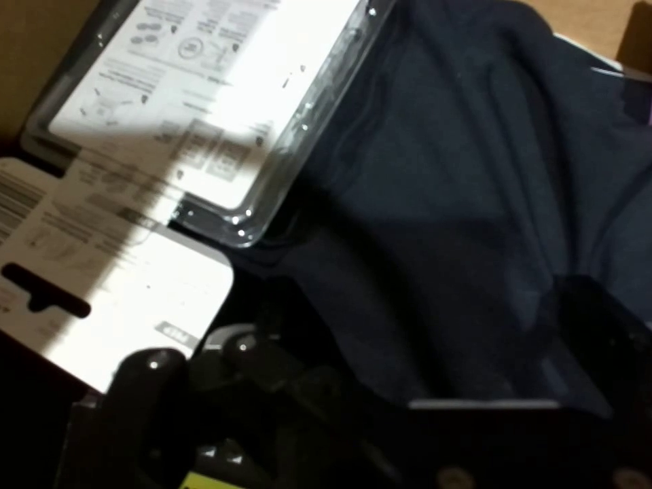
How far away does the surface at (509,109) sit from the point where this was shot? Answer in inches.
About 7.3 inches from the camera.
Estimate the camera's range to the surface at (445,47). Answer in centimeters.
It's 19.5 centimeters away.
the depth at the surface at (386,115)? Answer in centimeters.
The surface at (386,115) sits about 19.5 centimeters away.
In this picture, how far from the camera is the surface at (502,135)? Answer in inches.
Looks like 7.2 inches.
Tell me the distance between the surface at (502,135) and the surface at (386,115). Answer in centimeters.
Estimated: 4.4 centimeters.
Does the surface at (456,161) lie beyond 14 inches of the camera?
No
